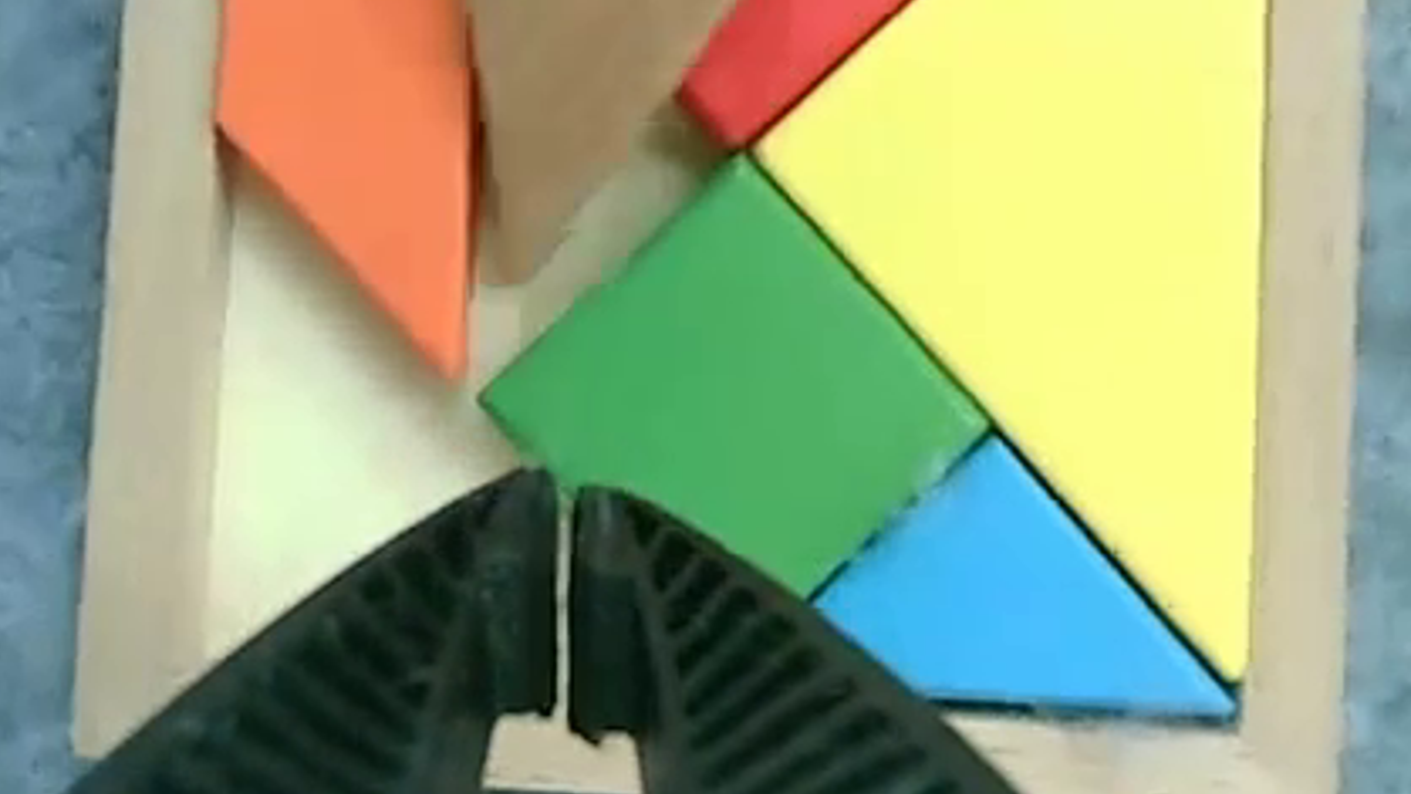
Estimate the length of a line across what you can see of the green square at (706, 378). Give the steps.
Real span ≈ 3.5 cm
Edge pixels: (614, 278), (860, 547)
Span in pixels = √((860 − 614)² + (547 − 278)²) = 365 px
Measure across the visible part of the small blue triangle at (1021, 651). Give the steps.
Real span ≈ 1.9 cm
Edge pixels: (962, 705), (1112, 569)
Span in pixels = √((1112 − 962)² + (705 − 569)²) = 202 px
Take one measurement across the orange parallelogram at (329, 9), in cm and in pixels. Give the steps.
Real span ≈ 2.4 cm
Edge pixels: (224, 3), (463, 18)
Span in pixels = √((463 − 224)² + (18 − 3)²) = 239 px
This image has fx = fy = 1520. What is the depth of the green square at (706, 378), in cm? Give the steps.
Distance from the camera = focal length × real span ÷ span in pixels = 1520 × 3.5 ÷ 365 = 14.6 cm
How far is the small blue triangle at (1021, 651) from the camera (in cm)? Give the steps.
Distance from the camera = focal length × real span ÷ span in pixels = 1520 × 1.9 ÷ 202 = 14.3 cm
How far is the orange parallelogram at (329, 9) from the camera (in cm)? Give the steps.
Distance from the camera = focal length × real span ÷ span in pixels = 1520 × 2.4 ÷ 239 = 15.3 cm
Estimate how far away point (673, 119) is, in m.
0.16
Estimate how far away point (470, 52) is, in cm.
14.9
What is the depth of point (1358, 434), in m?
0.15
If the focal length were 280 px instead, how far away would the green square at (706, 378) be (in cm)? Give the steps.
Distance from the camera = focal length × real span ÷ span in pixels = 280 × 3.5 ÷ 365 = 2.7 cm
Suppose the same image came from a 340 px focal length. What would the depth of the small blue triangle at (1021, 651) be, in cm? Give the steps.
Distance from the camera = focal length × real span ÷ span in pixels = 340 × 1.9 ÷ 202 = 3.2 cm
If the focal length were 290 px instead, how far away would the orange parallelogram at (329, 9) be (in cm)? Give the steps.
Distance from the camera = focal length × real span ÷ span in pixels = 290 × 2.4 ÷ 239 = 2.9 cm
